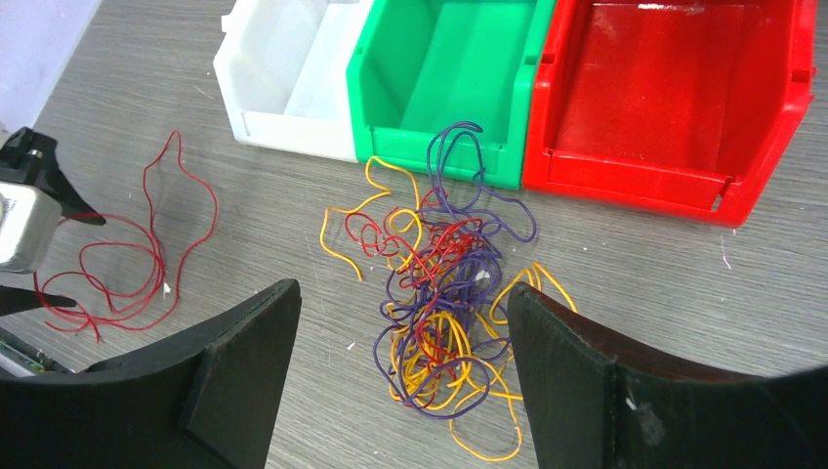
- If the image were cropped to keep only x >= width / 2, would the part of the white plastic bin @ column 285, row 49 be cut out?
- yes
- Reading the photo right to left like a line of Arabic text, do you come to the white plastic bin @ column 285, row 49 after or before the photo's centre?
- after
